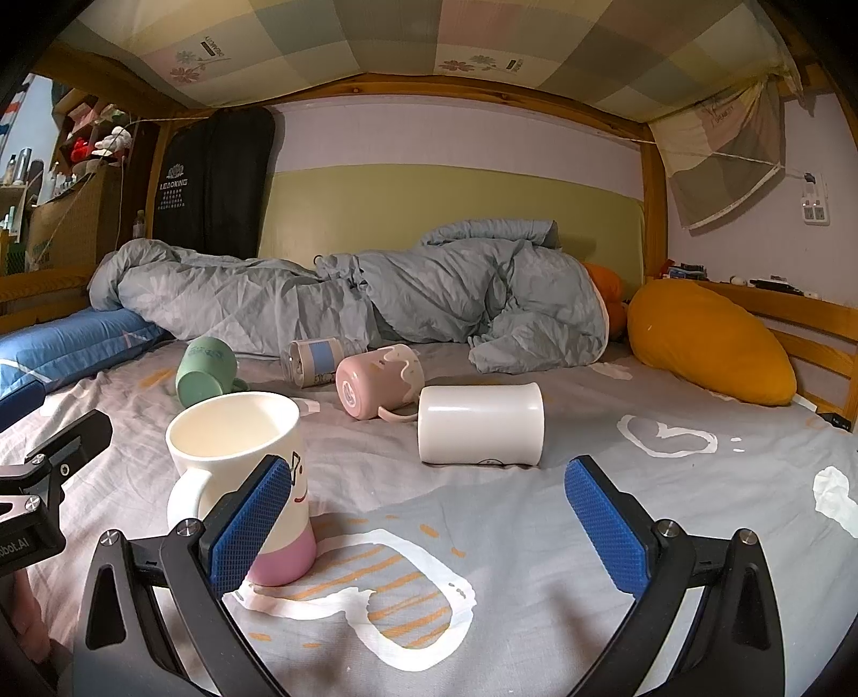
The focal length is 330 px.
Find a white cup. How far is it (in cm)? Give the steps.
Pixel: (481, 425)
Endpoints: (418, 424), (544, 424)
Span in the image = 544 − 418 = 126 px
True span ≈ 11.0 cm
Depth = focal length × true span / span in the image = 330 × 11.0 / 126 = 28.8 cm
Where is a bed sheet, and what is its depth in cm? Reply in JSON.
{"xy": [536, 525], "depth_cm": 20.9}
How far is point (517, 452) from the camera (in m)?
0.277
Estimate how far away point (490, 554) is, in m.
0.185
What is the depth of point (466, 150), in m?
0.958
